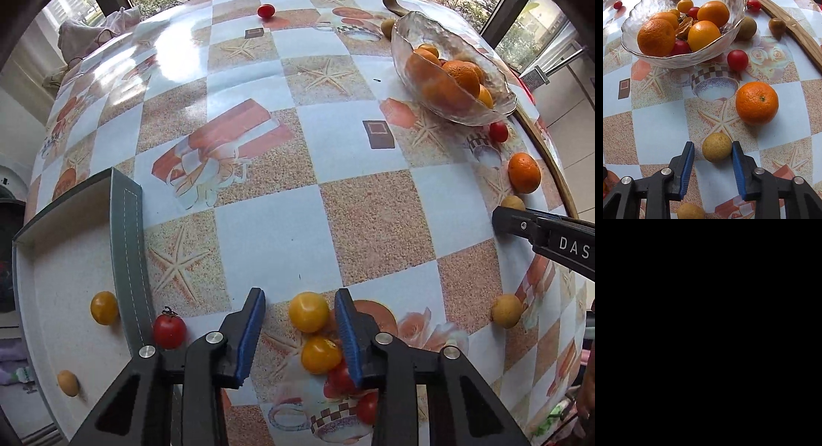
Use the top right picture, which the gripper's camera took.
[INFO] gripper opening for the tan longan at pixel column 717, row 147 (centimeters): 3
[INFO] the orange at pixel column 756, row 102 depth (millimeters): 99
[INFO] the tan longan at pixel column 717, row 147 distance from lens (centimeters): 11
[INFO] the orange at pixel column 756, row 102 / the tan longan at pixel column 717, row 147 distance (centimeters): 5
